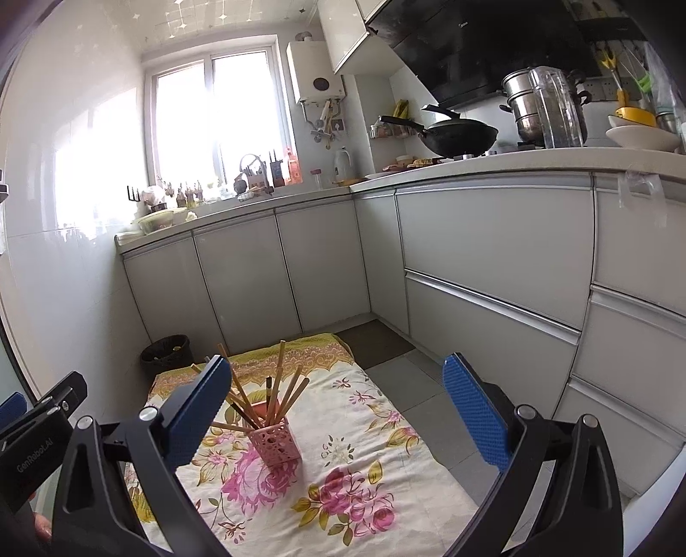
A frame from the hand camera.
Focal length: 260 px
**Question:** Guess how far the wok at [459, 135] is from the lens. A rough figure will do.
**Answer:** 774 millimetres.

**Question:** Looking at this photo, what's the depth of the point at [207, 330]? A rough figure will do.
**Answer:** I'd estimate 1185 millimetres.

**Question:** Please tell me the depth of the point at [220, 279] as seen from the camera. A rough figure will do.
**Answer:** The camera is 1158 millimetres from the point at [220, 279].

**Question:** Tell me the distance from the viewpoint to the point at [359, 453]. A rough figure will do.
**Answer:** Close to 391 millimetres.

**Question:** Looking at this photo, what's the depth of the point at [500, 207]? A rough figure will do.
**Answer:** The point at [500, 207] sits about 526 millimetres away.

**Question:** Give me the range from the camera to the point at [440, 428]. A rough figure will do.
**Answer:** 720 millimetres, roughly.

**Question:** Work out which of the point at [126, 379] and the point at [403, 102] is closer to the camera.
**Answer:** the point at [126, 379]

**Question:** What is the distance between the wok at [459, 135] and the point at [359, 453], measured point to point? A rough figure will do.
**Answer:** Roughly 997 millimetres in a straight line.

